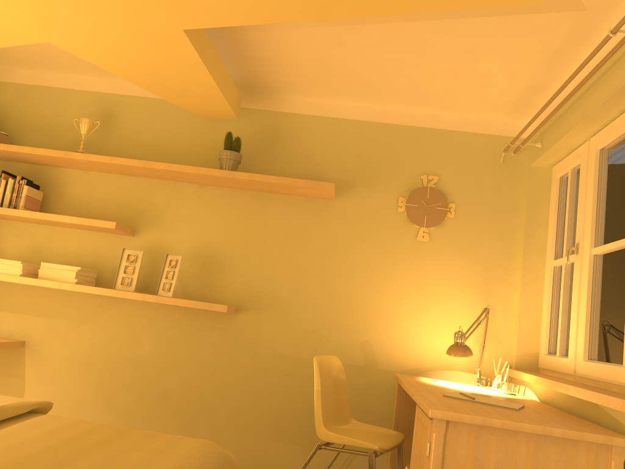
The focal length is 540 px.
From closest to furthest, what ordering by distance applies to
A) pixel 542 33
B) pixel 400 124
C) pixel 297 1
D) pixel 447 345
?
pixel 297 1, pixel 542 33, pixel 447 345, pixel 400 124

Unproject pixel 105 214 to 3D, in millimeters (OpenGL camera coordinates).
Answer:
(-1375, 132, -3592)

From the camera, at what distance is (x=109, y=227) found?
128 inches

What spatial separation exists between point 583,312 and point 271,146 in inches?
82.4

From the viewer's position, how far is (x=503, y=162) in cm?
348

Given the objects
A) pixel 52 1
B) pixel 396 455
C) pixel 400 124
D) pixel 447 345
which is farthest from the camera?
pixel 400 124

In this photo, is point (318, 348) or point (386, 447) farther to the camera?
point (318, 348)

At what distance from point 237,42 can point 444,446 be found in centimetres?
228

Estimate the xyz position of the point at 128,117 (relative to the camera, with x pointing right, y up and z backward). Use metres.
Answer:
(-1.26, 0.80, -3.69)

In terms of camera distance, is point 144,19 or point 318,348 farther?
point 318,348

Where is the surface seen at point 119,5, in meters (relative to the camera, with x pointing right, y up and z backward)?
(-0.82, 0.97, -2.30)

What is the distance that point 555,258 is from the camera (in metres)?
3.21

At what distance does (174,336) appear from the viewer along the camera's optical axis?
3431 mm

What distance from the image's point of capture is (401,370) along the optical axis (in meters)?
3.31

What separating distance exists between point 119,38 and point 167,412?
2.18 metres

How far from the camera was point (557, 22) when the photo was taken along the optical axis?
2.40 meters

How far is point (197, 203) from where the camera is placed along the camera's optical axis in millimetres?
3564

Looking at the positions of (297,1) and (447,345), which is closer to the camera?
(297,1)

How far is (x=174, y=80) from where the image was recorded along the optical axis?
3.00 m

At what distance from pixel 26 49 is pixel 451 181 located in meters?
2.85

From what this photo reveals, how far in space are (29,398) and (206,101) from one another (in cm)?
217

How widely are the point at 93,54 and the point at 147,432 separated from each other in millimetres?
1897

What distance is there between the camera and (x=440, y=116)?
140 inches
